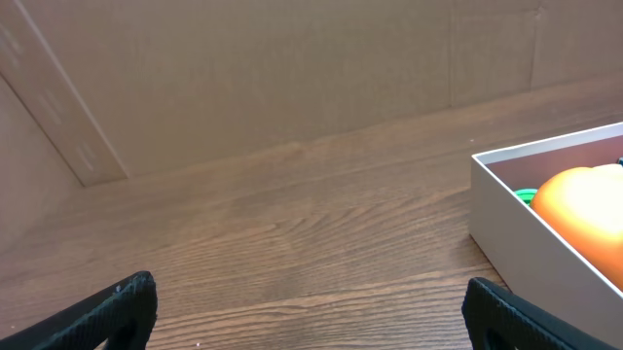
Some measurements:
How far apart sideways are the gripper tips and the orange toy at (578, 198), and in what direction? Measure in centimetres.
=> Roughly 18.1 centimetres to the right.
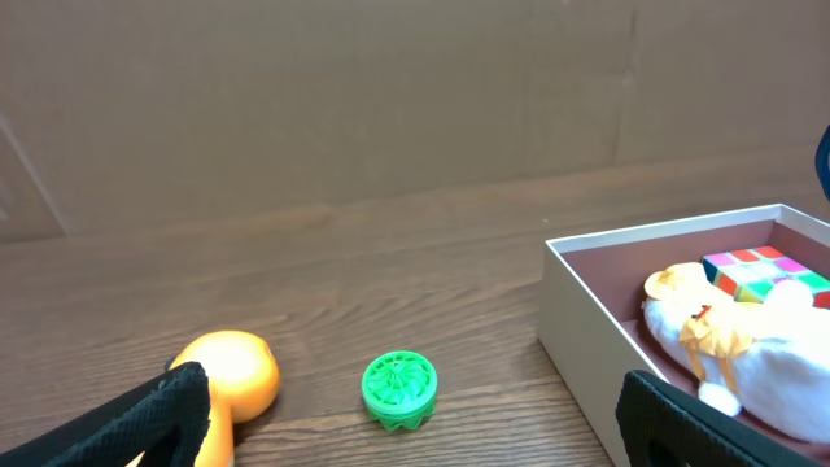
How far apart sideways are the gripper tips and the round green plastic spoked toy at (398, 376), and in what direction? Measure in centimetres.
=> Roughly 1.1 centimetres to the left.
